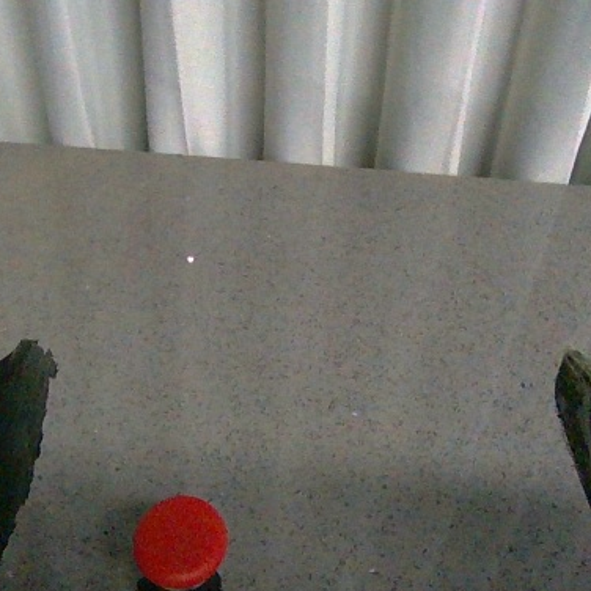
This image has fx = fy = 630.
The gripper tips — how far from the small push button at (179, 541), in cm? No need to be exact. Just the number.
18
